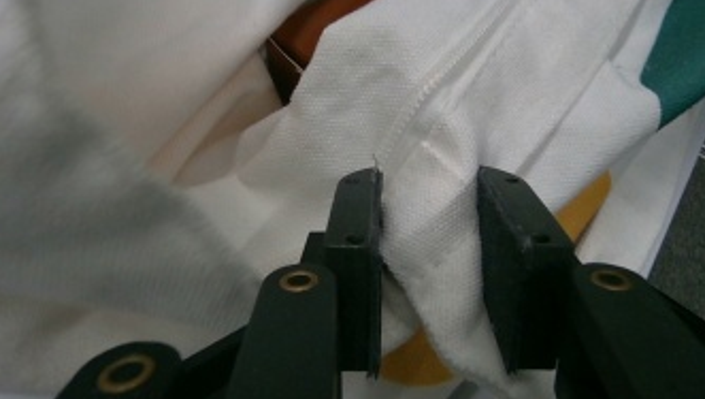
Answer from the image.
Operator: Estimate depth: the white cloth seen at [431, 154].
Robot: Close to 10.7 cm.
Operator: What's the spatial distance between the white cloth seen at [431, 154] and point [552, 90]?
Robot: It comes to 5.3 cm.
Operator: how far point [15, 222] from point [424, 372]
Robot: Just about 10.4 cm.
Operator: distance point [173, 205] and point [469, 144]
Robot: approx 7.1 cm
Operator: Is point [424, 372] nearer to the point the photo was taken from than point [15, 222]?
Robot: No.
Operator: Looking at this photo, what's the depth of point [469, 144]?
Robot: The depth is 10.7 cm.
Operator: Is point [173, 205] more than 6 cm from where the picture was taken?
Robot: Yes.
Operator: Looking at this photo, what's the depth of point [211, 86]?
Robot: Depth: 13.1 cm.
